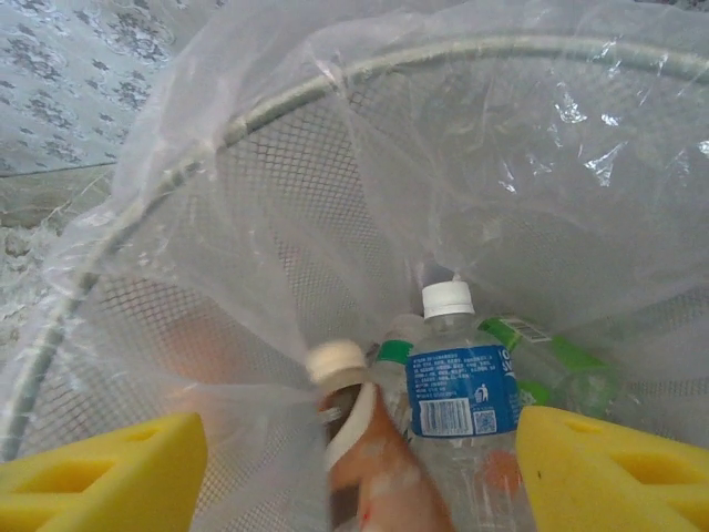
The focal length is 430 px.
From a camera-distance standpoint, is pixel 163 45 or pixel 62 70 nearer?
pixel 163 45

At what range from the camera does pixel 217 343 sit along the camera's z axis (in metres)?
0.19

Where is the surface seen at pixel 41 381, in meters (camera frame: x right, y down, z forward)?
(-0.099, 0.036, 0.135)

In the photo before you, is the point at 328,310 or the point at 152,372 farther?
the point at 328,310

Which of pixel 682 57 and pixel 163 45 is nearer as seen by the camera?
pixel 682 57

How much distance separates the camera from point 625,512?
0.06 metres

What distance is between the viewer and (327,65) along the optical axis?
0.13 metres

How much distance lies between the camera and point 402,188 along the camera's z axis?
186 mm

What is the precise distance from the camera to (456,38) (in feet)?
0.40

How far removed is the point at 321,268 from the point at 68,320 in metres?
0.12

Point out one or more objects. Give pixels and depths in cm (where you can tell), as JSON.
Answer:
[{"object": "brown bottle", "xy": [377, 459], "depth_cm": 20.1}, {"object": "clear blue-labelled bottle", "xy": [454, 388]}, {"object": "green-labelled bottle", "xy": [554, 378], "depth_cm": 25.6}]

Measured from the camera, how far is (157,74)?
0.40 metres

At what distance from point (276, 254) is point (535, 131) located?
0.11 metres

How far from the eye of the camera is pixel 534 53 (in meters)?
0.12

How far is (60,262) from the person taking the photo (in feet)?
0.47

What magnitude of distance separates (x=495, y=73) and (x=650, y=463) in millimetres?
102

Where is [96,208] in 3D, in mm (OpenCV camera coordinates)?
(-89, -20, 148)

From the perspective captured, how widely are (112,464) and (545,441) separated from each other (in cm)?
7.5
